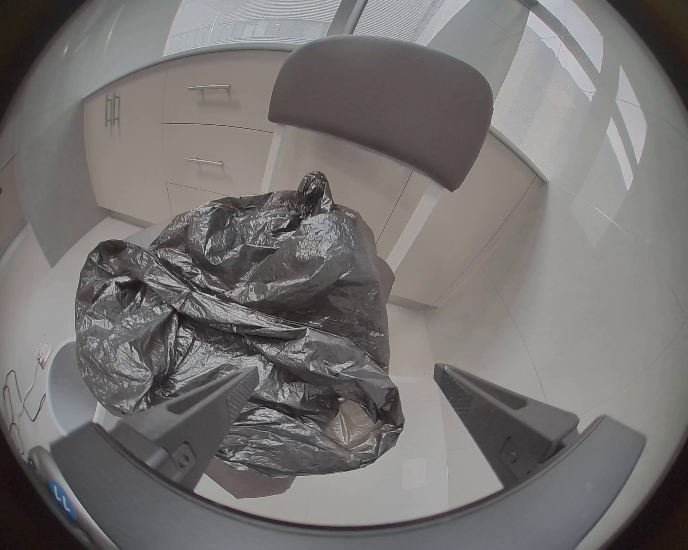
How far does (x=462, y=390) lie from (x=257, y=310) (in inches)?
5.76

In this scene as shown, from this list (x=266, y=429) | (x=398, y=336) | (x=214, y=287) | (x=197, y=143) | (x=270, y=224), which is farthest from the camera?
(x=398, y=336)

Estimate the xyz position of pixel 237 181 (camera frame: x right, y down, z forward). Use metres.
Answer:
(-0.333, -0.292, 0.495)

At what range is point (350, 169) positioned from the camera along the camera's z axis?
462mm

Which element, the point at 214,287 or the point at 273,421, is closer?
the point at 273,421

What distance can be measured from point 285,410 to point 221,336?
8.1cm

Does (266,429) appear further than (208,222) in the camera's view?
No

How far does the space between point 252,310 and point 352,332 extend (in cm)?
8.8

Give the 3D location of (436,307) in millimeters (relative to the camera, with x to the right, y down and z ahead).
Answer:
(436, 150, 808)

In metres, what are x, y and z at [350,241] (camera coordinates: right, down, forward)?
(0.007, -0.030, 0.164)

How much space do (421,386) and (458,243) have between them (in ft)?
1.833

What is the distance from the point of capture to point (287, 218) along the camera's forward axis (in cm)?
24.8

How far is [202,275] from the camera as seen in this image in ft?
0.478

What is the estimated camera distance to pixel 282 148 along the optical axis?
1.149ft

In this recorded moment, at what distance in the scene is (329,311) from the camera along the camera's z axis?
0.540 feet

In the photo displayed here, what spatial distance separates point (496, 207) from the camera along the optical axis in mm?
466

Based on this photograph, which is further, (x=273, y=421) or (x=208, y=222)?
(x=208, y=222)

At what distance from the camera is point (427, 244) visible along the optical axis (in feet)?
1.948

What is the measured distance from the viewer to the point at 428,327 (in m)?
0.831

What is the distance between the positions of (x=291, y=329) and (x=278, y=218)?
0.556 ft

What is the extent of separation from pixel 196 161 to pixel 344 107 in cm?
50.1

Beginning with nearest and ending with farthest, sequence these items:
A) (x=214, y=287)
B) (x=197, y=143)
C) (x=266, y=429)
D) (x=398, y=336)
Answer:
(x=266, y=429) < (x=214, y=287) < (x=197, y=143) < (x=398, y=336)

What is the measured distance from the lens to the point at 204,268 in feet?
0.505
